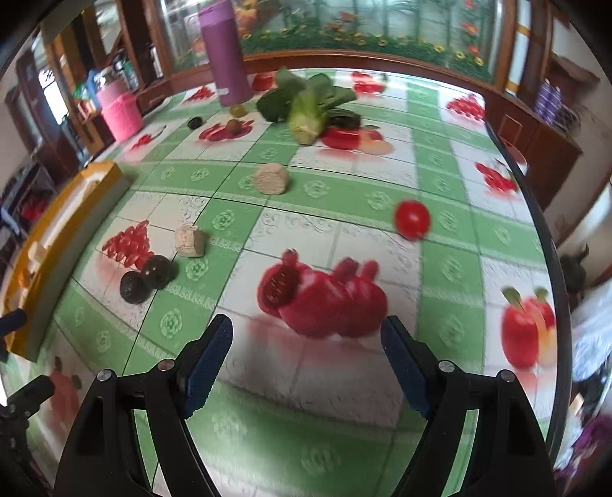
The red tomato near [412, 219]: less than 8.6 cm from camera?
Nope
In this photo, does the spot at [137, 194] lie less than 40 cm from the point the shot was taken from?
Yep
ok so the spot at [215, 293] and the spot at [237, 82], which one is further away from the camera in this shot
spot at [237, 82]
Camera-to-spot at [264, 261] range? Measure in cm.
17.1
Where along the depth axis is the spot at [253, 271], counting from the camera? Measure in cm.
16.7
